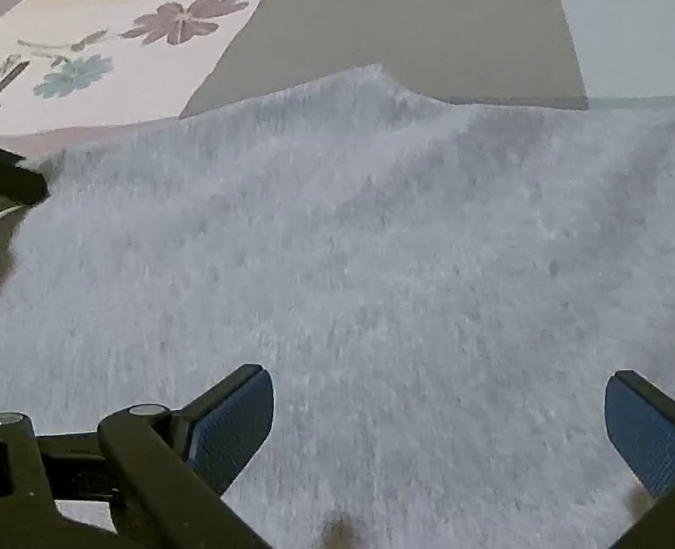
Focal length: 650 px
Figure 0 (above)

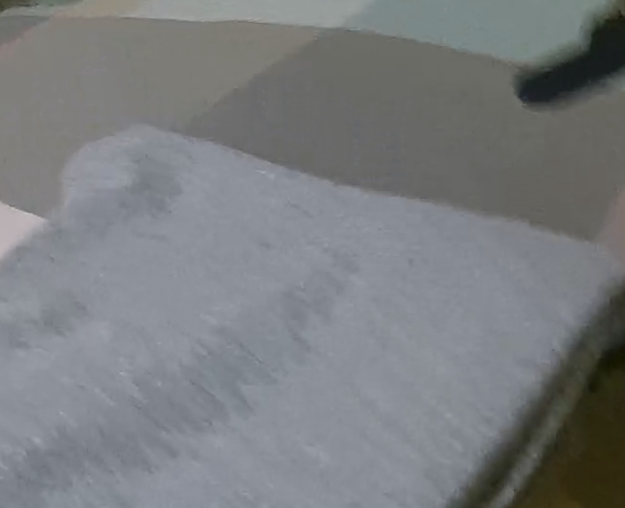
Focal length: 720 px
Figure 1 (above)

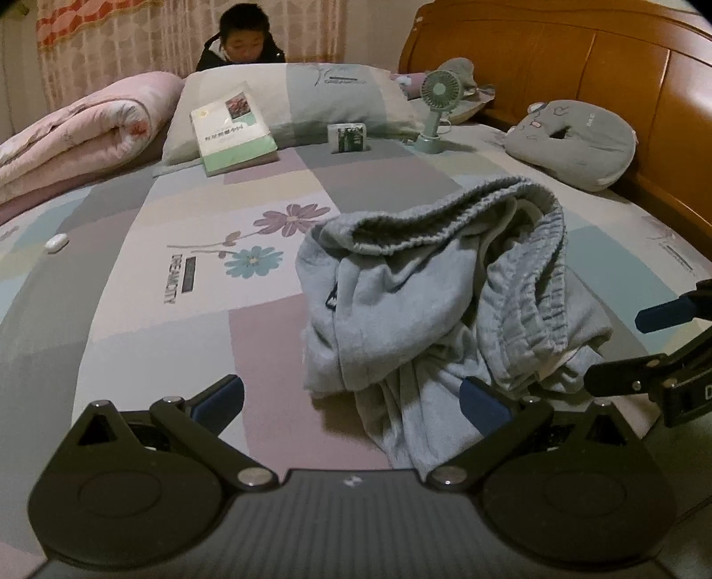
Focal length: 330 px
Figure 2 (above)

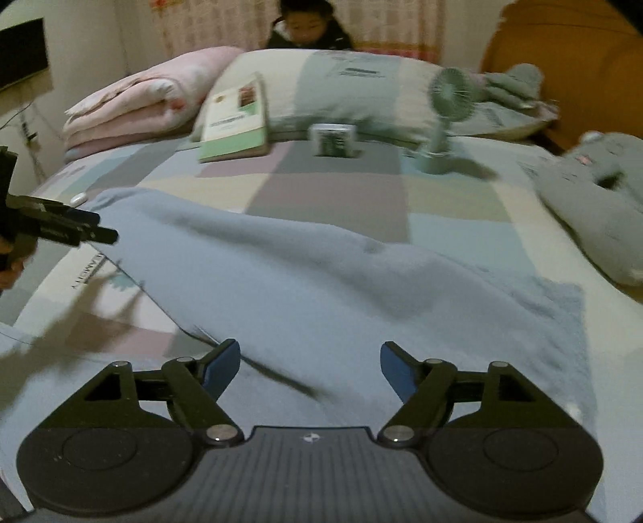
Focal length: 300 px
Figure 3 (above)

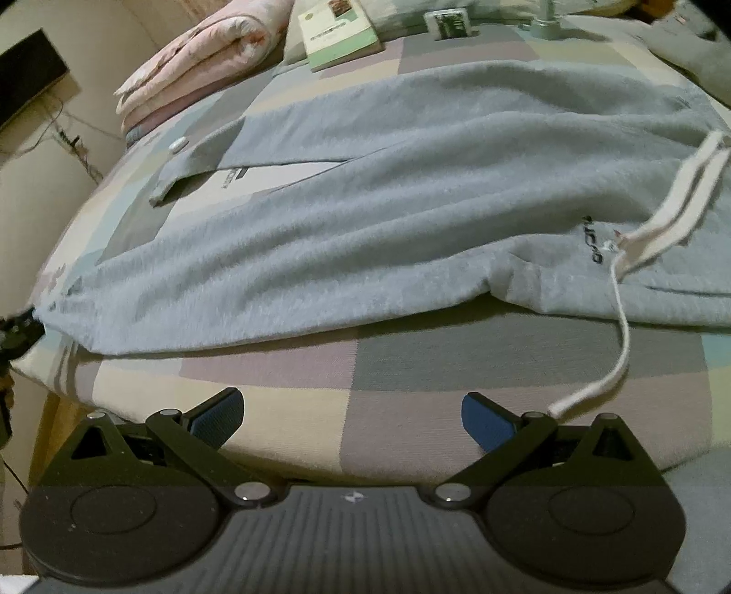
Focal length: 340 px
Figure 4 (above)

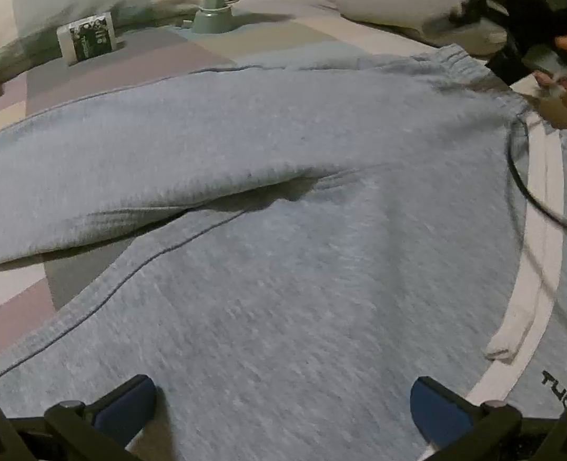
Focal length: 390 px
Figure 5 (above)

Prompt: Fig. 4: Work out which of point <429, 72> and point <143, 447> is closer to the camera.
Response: point <143, 447>

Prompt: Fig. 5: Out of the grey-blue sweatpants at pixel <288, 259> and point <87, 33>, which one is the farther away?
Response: point <87, 33>

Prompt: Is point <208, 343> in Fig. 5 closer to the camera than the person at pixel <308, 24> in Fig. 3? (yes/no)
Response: yes

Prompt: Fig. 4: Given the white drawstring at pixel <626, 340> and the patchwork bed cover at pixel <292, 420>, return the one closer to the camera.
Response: the white drawstring

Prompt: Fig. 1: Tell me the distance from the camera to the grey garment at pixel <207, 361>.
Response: 8.8 inches

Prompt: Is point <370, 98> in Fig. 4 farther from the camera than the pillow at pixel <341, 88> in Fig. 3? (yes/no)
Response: no

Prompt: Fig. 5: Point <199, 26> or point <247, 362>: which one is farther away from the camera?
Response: point <199, 26>

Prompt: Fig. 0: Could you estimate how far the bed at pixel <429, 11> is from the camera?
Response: 17.3 inches

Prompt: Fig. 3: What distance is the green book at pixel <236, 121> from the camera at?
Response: 24.9 inches

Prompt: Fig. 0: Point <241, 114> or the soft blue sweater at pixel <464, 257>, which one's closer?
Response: the soft blue sweater at pixel <464, 257>

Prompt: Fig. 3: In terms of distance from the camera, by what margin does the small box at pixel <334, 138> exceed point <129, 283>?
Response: 7.1 inches

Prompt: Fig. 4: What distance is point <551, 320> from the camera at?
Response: 7.3 inches

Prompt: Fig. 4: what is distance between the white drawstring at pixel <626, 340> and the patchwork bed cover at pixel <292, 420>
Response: 8.6 inches

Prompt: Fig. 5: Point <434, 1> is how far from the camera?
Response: 19.0 inches

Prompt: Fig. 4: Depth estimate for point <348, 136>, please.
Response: 14.4 inches

